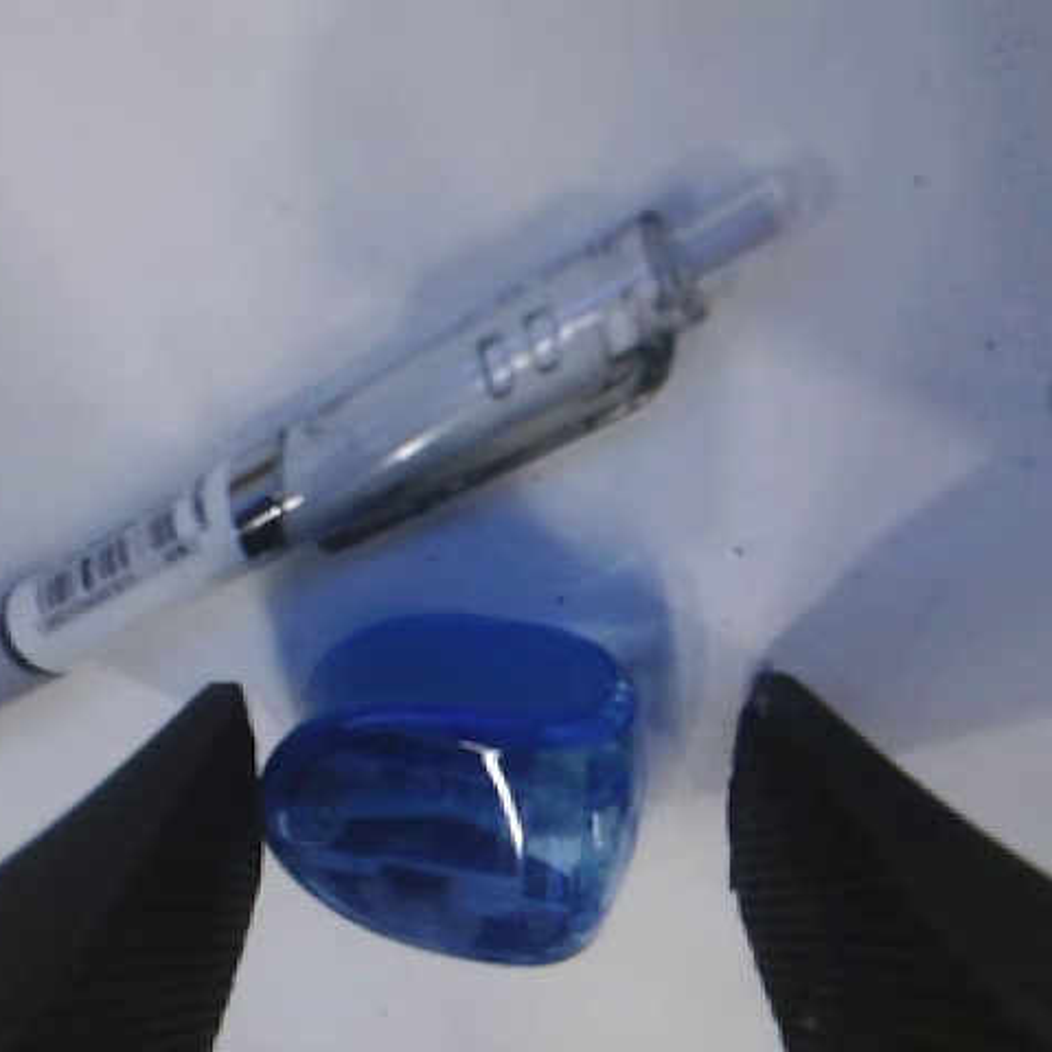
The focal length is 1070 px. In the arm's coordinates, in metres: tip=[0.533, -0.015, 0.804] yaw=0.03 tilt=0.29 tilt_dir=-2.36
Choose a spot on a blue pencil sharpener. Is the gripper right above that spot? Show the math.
Blue pencil sharpener: pixel (452, 805)
Where the gripper would land: (487, 710)
Error right in the picture ~ -0.001 m
Error up in the picture ~ -0.002 m
Picture right, in the arm's axes = (cos(yaw), sin(yaw)) = (cos(0.03), sin(0.03)) = (1.000, 0.030)
Picture up, in the arm's axes = (-sin(yaw), cos(yaw)) = (-0.030, 1.000)
Move = error right * picture right + error up * picture up = -0.001 * (1.000, 0.030) + (-0.002) * (-0.030, 1.000) = (-0.001, -0.002) m
Target = tip + move = (0.533, -0.015) + (-0.001, -0.002) = (0.532, -0.017) m
Length of the move = sqrt((-0.001)**2 + (-0.002)**2) = 0.002 m
Lined up (within 0.02 m)? 0.002 < 0.02, so yes
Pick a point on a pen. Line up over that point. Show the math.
Pen: pixel (568, 351)
Where the gripper would land: (487, 710)
Error right in the picture ~ 0.006 m
Error up in the picture ~ 0.046 m
Picture right, in the arm's axes = (cos(yaw), sin(yaw)) = (cos(0.03), sin(0.03)) = (1.000, 0.030)
Picture up, in the arm's axes = (-sin(yaw), cos(yaw)) = (-0.030, 1.000)
Move = error right * picture right + error up * picture up = 0.006 * (1.000, 0.030) + 0.046 * (-0.030, 1.000) = (0.005, 0.046) m
Target = tip + move = (0.533, -0.015) + (0.005, 0.046) = (0.538, 0.031) m
Length of the move = sqrt(0.005**2 + 0.046**2) = 0.046 m
Already lined up (within 0.02 m)? 0.046 >= 0.02, so no
